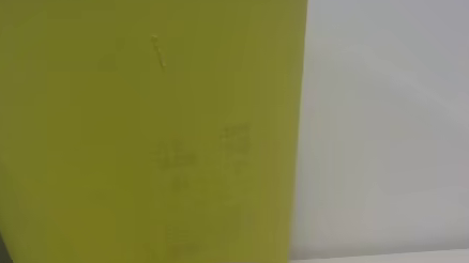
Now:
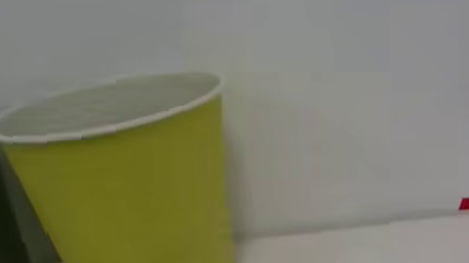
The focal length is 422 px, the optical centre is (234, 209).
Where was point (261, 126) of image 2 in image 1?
[327, 93]
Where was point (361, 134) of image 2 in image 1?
[463, 114]
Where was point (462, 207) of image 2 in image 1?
out of view
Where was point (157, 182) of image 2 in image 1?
[204, 85]
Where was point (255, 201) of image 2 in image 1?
[305, 205]
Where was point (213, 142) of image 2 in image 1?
[296, 49]
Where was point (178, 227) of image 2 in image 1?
[226, 191]
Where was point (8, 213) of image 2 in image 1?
out of view
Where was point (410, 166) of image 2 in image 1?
out of view
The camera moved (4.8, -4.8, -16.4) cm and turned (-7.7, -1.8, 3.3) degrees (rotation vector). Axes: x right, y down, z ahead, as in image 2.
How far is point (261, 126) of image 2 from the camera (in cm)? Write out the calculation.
In image 1: (327, 93)
Lens distortion: small
Corrected for the turn = (327, 93) rotated by (7.7, 1.8, -3.3) degrees = (337, 22)
Shift in y = 22 - 126 = -104 px
Pixels from centre = 22 - 209 = -187 px
Depth = (focal length · move down - pixels from centre · move ahead) / shift = (422 · (-4.8) - (-187) · (-16.4)) / (-104) = (-2025.6 - 3066.8) / (-104) = -5092.4 / (-104) = 49.0 cm
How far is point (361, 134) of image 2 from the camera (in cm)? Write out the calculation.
In image 1: (463, 114)
Lens distortion: small
Corrected for the turn = (463, 114) rotated by (7.7, 1.8, -3.3) degrees = (483, 35)
Shift in x = 483 - 361 = 122 px
Pixels from centre = 483 - 234 = 249 px
Depth = (focal length · move right - pixels from centre · move ahead) / shift = (422 · 4.8 - 249 · (-16.4)) / 122 = (2025.6 - (-4083.6)) / 122 = 6109.2 / 122 = 50.1 cm
